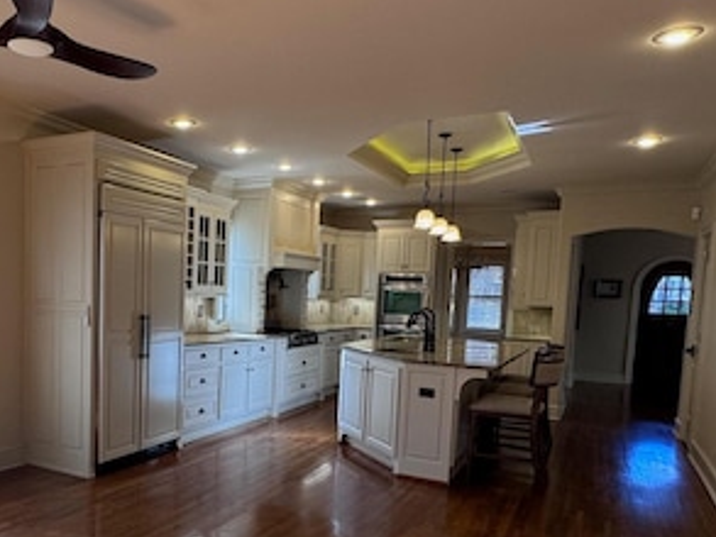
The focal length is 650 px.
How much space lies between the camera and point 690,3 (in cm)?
315

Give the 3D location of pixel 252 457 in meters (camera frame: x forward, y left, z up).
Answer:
(5.08, 0.88, -1.56)

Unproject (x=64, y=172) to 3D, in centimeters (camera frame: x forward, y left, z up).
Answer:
(428, 204, 67)

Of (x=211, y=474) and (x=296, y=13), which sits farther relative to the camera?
(x=211, y=474)

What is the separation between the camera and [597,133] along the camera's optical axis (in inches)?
210

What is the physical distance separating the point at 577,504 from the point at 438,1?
129 inches

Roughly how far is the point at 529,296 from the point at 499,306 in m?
1.18

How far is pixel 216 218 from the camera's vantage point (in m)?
6.64

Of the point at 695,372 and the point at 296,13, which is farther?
the point at 695,372

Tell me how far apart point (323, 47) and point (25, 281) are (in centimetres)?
265

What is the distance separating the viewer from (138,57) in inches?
138

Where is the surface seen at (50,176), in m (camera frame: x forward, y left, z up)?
(4.32, 2.18, 0.64)

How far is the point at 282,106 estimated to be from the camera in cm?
445

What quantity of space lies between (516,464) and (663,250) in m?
5.90

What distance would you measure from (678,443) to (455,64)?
4668mm

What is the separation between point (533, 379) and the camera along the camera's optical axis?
510cm

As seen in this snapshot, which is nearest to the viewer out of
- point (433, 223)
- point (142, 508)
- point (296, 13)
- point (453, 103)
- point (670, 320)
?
point (296, 13)

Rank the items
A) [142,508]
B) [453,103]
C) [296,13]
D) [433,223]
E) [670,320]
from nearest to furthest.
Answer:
[296,13] < [142,508] < [453,103] < [433,223] < [670,320]

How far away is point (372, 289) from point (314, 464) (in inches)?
169

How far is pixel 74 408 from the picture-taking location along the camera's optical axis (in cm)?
419

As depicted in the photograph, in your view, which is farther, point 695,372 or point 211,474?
point 695,372

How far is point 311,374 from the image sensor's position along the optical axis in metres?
7.70

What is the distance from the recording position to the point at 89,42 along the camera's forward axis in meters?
3.25
